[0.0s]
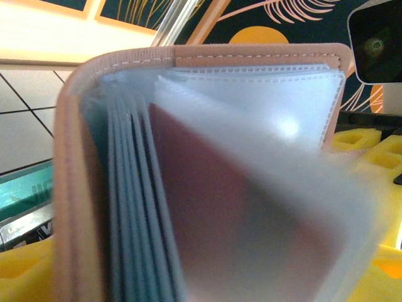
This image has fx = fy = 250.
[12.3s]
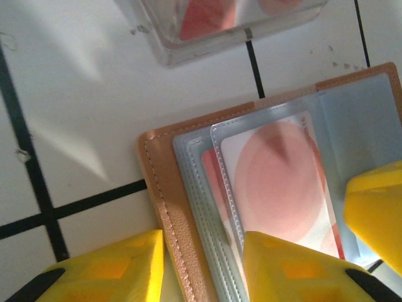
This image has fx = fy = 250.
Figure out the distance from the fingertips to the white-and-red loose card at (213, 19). about 8.5 cm
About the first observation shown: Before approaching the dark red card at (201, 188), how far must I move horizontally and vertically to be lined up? left by 0.1 cm, up by 2.9 cm
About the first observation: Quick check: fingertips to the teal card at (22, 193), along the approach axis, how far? about 13.3 cm
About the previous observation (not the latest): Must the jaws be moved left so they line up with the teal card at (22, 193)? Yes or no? yes
